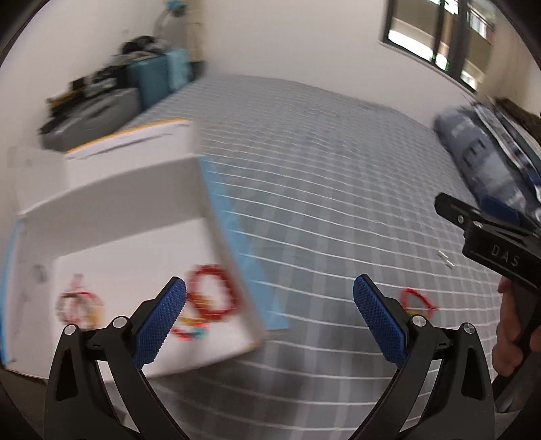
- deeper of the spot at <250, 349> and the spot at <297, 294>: spot at <297, 294>
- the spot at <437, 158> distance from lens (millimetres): 700
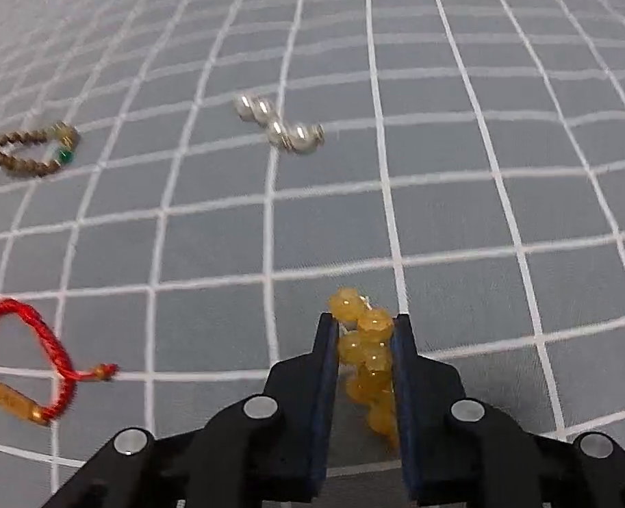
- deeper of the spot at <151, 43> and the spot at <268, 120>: spot at <151, 43>
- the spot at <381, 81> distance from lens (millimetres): 207
